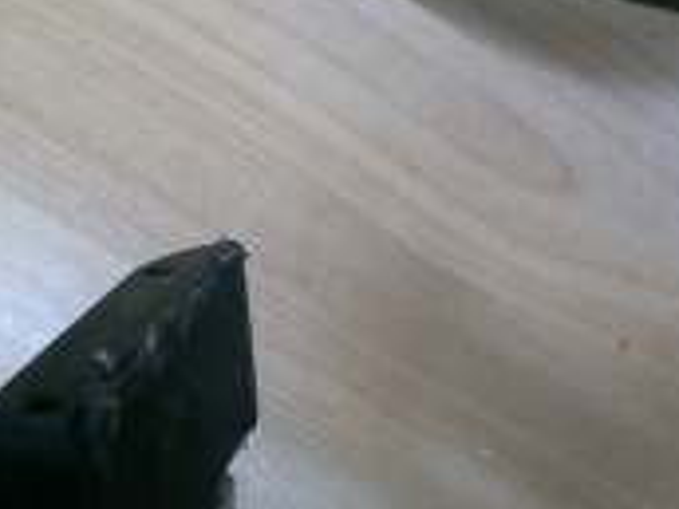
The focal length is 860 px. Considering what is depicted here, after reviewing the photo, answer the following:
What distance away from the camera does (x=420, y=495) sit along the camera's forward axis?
12.5 cm

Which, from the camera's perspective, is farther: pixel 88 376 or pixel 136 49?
pixel 136 49

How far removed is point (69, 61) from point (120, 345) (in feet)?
0.249

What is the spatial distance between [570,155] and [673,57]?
0.072 ft

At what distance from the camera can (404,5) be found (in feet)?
0.428

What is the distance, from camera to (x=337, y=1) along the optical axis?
13.2 centimetres

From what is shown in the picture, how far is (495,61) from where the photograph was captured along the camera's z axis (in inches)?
5.02

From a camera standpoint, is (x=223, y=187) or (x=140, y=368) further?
(x=223, y=187)

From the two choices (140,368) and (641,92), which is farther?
(641,92)

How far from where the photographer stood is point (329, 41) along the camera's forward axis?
13.2 cm

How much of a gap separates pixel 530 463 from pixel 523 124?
0.050m

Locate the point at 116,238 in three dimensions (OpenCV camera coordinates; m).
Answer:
(-0.032, -0.002, 0.135)

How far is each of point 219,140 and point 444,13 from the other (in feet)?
0.127

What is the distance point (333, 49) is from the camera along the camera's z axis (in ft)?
0.432

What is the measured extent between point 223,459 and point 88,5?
8.0 cm

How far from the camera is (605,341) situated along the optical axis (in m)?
0.122

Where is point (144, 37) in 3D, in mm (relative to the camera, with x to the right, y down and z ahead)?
(-29, -33, 137)

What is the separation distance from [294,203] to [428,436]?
0.131 ft

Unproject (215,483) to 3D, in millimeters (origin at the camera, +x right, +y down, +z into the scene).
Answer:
(-12, 23, 89)

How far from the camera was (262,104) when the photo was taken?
13.3cm

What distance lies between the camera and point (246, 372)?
98 millimetres
